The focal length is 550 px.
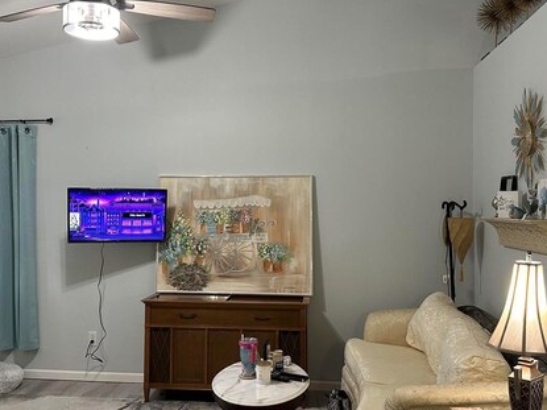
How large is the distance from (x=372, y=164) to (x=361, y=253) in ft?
2.27

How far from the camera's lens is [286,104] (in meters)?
4.31

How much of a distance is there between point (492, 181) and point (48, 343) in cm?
362

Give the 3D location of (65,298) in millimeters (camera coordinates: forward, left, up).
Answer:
(4402, 1695, -761)

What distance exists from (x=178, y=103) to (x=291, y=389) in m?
2.45

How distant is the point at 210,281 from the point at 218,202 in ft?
2.03

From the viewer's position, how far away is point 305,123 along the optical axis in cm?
430

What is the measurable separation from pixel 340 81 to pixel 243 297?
183cm

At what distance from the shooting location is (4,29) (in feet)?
12.6

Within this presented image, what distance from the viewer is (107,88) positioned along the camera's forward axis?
14.4ft

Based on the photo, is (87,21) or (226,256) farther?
(226,256)

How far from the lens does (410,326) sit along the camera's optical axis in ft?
12.4

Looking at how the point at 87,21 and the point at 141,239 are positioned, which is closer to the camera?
the point at 87,21

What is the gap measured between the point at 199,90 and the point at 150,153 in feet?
2.10

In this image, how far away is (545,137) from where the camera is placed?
2845 mm

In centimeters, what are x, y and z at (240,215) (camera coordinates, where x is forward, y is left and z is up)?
(428, 26, -8)

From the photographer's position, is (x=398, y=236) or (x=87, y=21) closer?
(x=87, y=21)

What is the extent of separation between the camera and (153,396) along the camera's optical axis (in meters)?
4.05

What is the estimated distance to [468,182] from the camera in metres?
4.22

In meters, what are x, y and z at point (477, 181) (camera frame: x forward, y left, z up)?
(4.10, -1.49, 0.17)

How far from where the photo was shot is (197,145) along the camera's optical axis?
436 centimetres
